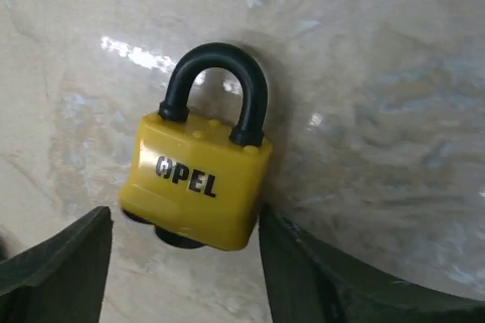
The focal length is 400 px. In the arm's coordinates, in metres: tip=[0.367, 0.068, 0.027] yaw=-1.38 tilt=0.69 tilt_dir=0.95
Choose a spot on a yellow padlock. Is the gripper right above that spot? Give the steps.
Yellow padlock: pixel (198, 168)
Going straight down, the gripper lands at: (184, 214)
Gap right in the picture: about 0.013 m
Gap up in the picture: about 0.027 m
Picture right, in the arm's axes = (cos(yaw), sin(yaw)) = (cos(-1.38), sin(-1.38)) = (0.190, -0.982)
Picture up, in the arm's axes = (-sin(yaw), cos(yaw)) = (0.982, 0.190)
Move = gap right * picture right + gap up * picture up = 0.013 * (0.190, -0.982) + 0.027 * (0.982, 0.190) = (0.029, -0.008) m
New position = tip + move = (0.367, 0.068) + (0.029, -0.008) = (0.396, 0.060) m
Distance to move = sqrt(0.029^2 + (-0.008)^2) = 0.030 m
Lined up (within 0.02 m)? 0.030 >= 0.02, so no
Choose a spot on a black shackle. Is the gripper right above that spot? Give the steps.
Black shackle: pixel (210, 55)
Going straight down, the gripper lands at: (184, 214)
Gap right in the picture: about 0.012 m
Gap up in the picture: about 0.060 m
Picture right, in the arm's axes = (cos(yaw), sin(yaw)) = (cos(-1.38), sin(-1.38)) = (0.190, -0.982)
Picture up, in the arm's axes = (-sin(yaw), cos(yaw)) = (0.982, 0.190)
Move = gap right * picture right + gap up * picture up = 0.012 * (0.190, -0.982) + 0.060 * (0.982, 0.190) = (0.061, 0.000) m
New position = tip + move = (0.367, 0.068) + (0.061, 0.000) = (0.428, 0.068) m
Distance to move = sqrt(0.061^2 + 0.000^2) = 0.061 m
Lined up (within 0.02 m)? 0.061 >= 0.02, so no
